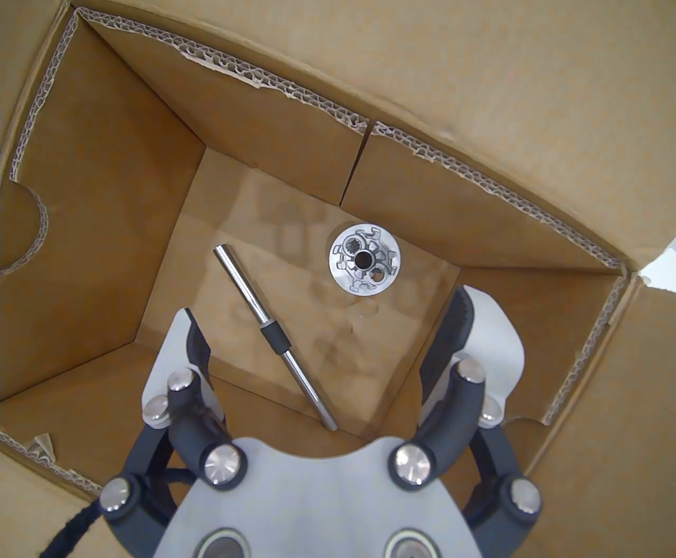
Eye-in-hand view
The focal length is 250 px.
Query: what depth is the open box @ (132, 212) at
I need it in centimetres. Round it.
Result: 20 cm
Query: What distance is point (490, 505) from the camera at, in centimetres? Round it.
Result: 6 cm
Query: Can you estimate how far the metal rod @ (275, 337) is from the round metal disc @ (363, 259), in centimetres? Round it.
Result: 12 cm
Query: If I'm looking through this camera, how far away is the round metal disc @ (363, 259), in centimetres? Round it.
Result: 22 cm
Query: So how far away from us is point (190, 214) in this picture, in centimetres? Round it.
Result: 26 cm
